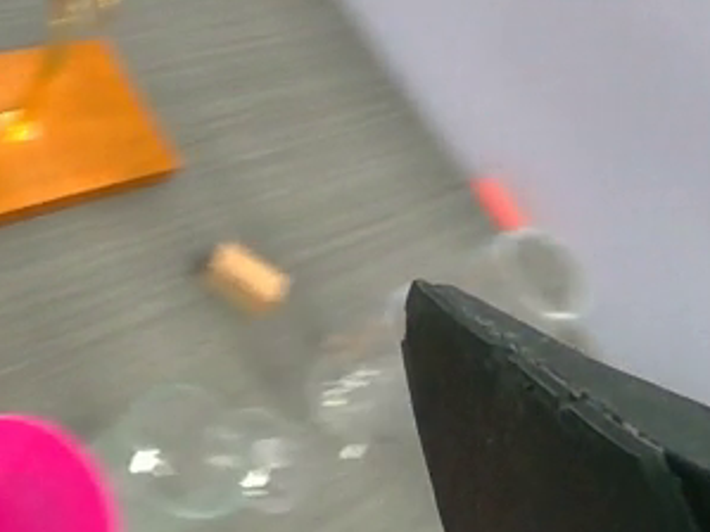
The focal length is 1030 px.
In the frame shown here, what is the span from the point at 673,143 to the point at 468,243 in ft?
0.566

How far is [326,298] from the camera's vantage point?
2.501ft

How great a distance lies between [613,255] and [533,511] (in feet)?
2.751

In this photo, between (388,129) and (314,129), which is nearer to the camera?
(314,129)

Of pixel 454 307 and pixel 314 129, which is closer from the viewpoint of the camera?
pixel 454 307

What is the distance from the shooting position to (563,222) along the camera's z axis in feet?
3.101

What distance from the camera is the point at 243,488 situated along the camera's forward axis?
2.052 ft

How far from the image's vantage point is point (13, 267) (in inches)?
24.15

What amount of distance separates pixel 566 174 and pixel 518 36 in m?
0.124

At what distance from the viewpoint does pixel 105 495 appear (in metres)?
0.401

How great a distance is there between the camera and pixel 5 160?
62.7 cm

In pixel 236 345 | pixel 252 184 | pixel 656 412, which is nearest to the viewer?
pixel 656 412

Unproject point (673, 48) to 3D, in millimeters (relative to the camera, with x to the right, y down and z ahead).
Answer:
(237, -169, 848)

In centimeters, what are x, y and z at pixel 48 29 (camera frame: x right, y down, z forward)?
(-22.7, -17.6, 73.1)

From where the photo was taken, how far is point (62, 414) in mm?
587

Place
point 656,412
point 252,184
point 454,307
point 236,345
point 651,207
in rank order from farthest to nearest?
point 651,207 > point 252,184 > point 236,345 > point 454,307 > point 656,412

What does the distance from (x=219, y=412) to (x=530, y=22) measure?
46.3 centimetres

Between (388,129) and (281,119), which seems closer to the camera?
(281,119)

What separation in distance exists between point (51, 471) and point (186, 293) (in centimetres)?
28.2

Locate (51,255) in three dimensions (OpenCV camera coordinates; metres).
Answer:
(-0.193, -0.006, 0.635)

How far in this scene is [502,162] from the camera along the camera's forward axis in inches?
37.95

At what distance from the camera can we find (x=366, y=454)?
27.96 inches
